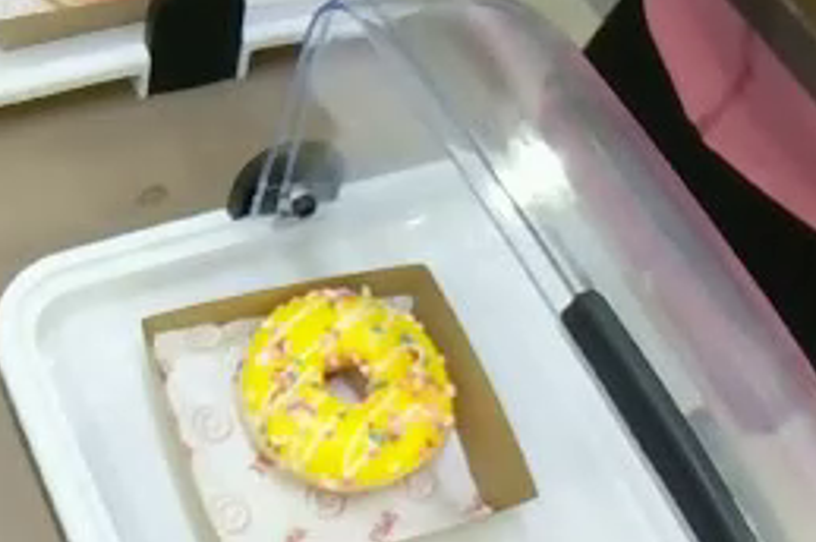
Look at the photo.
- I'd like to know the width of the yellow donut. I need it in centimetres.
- Around 9.3 centimetres.
